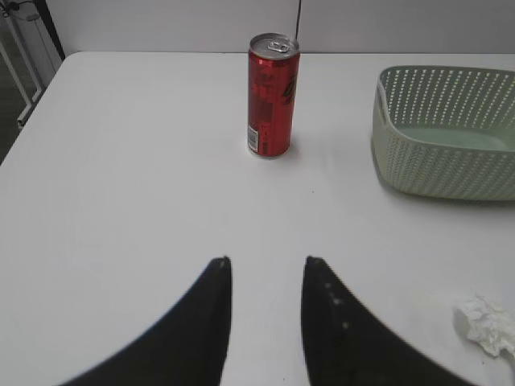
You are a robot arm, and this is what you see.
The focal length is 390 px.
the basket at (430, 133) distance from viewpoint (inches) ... 21.9
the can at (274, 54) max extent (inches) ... 6.0
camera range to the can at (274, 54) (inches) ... 16.4
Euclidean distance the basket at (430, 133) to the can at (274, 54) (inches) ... 10.6
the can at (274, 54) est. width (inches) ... 2.1
